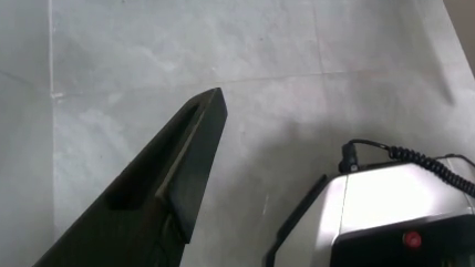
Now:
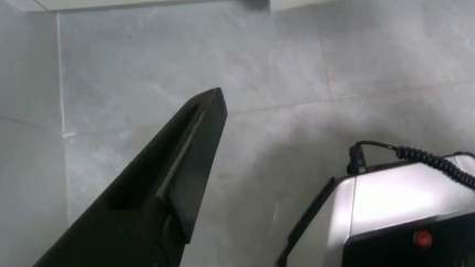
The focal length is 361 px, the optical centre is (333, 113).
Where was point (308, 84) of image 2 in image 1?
[300, 58]
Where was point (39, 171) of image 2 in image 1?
[25, 127]
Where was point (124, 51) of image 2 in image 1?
[116, 15]
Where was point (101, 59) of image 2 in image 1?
[93, 21]
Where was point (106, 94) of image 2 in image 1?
[97, 57]
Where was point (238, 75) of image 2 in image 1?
[231, 45]
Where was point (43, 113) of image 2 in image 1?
[32, 70]
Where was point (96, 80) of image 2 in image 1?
[87, 42]
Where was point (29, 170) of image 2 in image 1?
[15, 124]
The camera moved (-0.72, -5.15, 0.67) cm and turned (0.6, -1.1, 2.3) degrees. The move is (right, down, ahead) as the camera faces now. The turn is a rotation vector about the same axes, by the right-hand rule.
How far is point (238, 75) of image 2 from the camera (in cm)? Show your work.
Match in image 1: (231, 45)
Lens distortion: small
With the camera's turn undone = (231, 45) rotated by (-0.6, 1.1, -2.3) degrees = (236, 53)
Disparity in y = 53 - 75 = -22 px
Pixels from centre = 53 - 113 = -60 px
Depth = (focal length * move down - pixels from centre * move ahead) / disparity = (361 * (-5.15) - (-60) * 0.67) / (-22) = (-1859.15 - (-40.2)) / (-22) = -1818.95 / (-22) = 82.7 cm
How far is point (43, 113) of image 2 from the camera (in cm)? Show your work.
Match in image 1: (32, 70)
Lens distortion: small
With the camera's turn undone = (32, 70) rotated by (-0.6, 1.1, -2.3) degrees = (42, 86)
Disparity in y = 86 - 113 = -27 px
Pixels from centre = 86 - 113 = -27 px
Depth = (focal length * move down - pixels from centre * move ahead) / disparity = (361 * (-5.15) - (-27) * 0.67) / (-27) = (-1859.15 - (-18.09)) / (-27) = -1841.06 / (-27) = 68.2 cm
